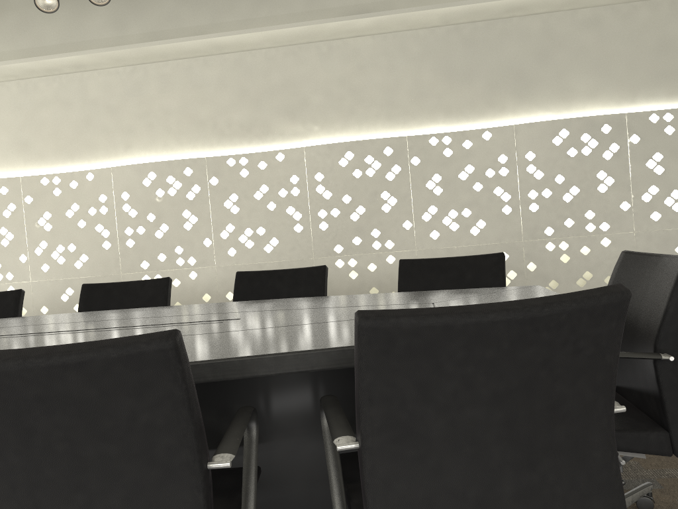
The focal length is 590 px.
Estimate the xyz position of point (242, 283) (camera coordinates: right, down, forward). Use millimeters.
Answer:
(-411, 123, 2507)

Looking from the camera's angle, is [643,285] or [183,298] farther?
[183,298]

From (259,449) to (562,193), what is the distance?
249 cm

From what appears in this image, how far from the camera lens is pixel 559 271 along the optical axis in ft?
10.8

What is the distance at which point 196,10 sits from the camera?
11.6 feet

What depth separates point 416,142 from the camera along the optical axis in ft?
11.0

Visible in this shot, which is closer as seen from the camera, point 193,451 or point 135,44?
point 193,451

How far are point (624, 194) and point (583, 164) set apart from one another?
272mm

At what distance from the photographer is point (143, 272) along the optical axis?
3.58m

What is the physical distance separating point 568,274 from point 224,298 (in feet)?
6.51

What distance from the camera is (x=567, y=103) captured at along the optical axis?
3304 millimetres

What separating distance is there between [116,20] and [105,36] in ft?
0.38

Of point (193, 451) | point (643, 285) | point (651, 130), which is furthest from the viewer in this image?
point (651, 130)

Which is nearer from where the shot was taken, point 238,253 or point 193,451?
point 193,451

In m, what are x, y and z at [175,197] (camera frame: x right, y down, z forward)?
(-0.98, -0.34, 3.51)

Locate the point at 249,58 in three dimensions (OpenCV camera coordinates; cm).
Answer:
(-54, -117, 351)

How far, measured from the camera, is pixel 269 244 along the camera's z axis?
3536 millimetres

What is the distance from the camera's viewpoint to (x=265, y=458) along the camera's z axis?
4.56 feet

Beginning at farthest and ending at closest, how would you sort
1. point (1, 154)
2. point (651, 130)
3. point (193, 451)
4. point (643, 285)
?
point (1, 154), point (651, 130), point (643, 285), point (193, 451)

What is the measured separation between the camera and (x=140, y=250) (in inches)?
140

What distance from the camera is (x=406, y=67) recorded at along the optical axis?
11.2ft

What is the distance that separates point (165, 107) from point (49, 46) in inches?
33.4

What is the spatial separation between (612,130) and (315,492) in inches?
106
